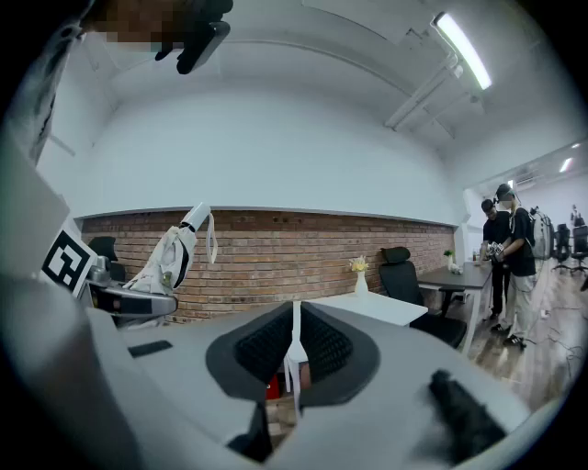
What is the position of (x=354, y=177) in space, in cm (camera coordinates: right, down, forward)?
(52.2, -51.4, 113.9)

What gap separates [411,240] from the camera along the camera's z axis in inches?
56.06

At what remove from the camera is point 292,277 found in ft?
3.378

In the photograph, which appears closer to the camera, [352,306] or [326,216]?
[352,306]

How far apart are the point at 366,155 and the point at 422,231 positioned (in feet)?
4.246

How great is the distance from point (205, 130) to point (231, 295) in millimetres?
1328

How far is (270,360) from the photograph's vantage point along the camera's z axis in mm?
74

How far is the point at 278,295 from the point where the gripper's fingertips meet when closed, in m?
0.972

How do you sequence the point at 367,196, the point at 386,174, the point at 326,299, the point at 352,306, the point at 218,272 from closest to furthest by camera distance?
the point at 352,306
the point at 218,272
the point at 326,299
the point at 367,196
the point at 386,174

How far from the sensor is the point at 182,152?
80.9cm

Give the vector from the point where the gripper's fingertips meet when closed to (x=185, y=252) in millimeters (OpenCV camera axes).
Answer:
(-168, -25, 79)

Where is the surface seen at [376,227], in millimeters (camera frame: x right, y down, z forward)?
(815, -79, 1293)

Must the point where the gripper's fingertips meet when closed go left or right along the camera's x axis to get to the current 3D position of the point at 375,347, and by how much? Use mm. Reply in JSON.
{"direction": "right", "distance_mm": 43}

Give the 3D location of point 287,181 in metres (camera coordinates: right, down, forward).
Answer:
(-0.063, -0.394, 0.978)

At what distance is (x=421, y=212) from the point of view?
1.352m

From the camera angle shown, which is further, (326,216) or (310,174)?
(326,216)

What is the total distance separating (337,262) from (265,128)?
4.229ft

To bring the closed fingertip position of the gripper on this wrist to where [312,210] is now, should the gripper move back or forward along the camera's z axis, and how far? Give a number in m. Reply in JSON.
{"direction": "forward", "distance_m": 0.914}

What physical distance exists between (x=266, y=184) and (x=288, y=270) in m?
0.654

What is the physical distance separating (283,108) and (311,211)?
3.533 ft

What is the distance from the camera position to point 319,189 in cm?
103.2

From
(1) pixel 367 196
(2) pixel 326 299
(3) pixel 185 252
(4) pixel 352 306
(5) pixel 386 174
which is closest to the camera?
(3) pixel 185 252

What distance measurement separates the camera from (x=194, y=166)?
0.826 metres

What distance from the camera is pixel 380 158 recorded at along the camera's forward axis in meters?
1.291

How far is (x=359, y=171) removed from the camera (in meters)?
1.170

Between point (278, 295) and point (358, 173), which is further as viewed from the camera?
point (358, 173)

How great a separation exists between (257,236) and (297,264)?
370mm
